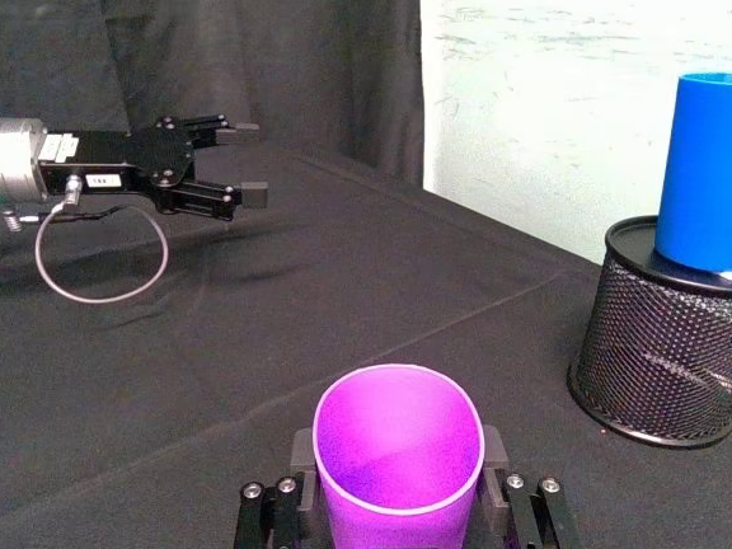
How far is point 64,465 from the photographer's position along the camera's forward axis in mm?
254

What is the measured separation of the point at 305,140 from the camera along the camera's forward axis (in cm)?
88.6

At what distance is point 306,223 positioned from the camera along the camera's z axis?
0.536 metres

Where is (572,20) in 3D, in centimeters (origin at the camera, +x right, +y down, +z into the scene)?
(28.4, -34.9, 69.4)

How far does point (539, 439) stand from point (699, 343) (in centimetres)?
9.2

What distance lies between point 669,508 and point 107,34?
2.603 feet

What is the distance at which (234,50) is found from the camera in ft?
2.534

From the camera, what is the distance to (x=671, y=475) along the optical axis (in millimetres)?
246

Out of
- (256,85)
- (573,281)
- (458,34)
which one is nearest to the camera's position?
(573,281)

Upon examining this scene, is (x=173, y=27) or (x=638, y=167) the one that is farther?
(x=173, y=27)

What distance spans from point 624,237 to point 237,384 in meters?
0.239

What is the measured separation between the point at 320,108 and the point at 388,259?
506 millimetres

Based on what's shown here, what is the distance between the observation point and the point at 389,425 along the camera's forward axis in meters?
0.173

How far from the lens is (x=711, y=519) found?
0.738ft

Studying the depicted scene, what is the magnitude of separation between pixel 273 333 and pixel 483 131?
66.9 cm

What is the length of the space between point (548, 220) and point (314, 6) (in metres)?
0.506

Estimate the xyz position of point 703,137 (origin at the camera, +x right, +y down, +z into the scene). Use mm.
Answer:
(142, -58, 212)

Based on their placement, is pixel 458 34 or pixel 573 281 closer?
pixel 573 281

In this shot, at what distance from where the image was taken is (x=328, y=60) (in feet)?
2.768

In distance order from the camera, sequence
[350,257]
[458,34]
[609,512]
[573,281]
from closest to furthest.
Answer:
[609,512] < [573,281] < [350,257] < [458,34]

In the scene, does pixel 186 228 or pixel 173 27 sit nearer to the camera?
pixel 186 228

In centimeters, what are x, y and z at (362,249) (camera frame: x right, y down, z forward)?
(-0.3, -2.3, 47.9)

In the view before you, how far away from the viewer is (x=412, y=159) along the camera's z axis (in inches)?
39.53
